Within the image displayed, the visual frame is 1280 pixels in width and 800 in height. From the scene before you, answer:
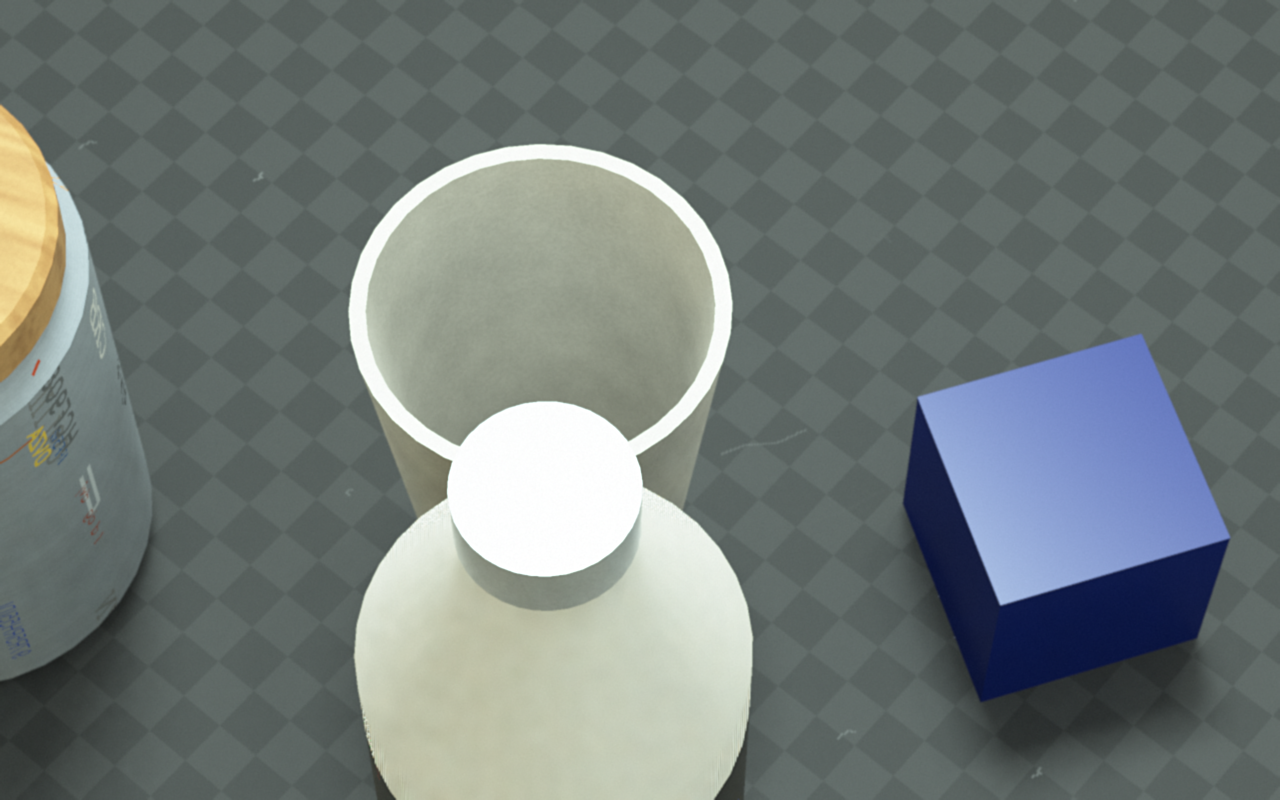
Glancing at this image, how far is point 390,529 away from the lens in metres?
0.778

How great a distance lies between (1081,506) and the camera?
28.57 inches

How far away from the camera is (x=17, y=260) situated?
0.664m

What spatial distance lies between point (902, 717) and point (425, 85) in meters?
0.188

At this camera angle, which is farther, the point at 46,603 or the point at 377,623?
the point at 46,603

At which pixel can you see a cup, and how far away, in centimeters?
(541, 310), 74.4 centimeters

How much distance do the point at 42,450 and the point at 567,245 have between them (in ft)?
0.370

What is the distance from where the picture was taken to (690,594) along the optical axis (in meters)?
0.596

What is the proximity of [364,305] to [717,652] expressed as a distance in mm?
123

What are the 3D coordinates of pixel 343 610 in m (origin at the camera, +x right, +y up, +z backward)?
(-0.063, -0.045, -0.769)

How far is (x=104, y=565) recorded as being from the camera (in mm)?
746

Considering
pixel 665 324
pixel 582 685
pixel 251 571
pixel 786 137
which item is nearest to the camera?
pixel 582 685

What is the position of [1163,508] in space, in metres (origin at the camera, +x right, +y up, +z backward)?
(0.105, -0.022, -0.725)

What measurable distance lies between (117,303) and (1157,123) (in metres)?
0.238

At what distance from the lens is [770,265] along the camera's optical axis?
0.808m

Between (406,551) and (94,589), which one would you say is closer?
(406,551)

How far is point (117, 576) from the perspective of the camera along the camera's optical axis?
2.479 feet

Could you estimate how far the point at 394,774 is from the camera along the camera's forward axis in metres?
0.611
